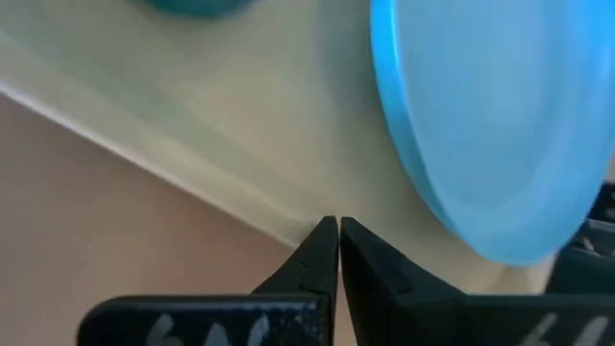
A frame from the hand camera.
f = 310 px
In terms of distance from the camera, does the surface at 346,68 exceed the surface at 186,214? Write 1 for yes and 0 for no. 1
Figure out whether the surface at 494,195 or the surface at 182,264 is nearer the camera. the surface at 182,264
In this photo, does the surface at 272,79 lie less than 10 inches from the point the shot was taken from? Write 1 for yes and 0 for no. 1
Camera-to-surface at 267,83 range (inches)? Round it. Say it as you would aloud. five inches
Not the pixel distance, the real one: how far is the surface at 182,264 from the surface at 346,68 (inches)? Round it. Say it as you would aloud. four inches
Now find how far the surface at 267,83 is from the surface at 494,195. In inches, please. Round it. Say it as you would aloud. six inches
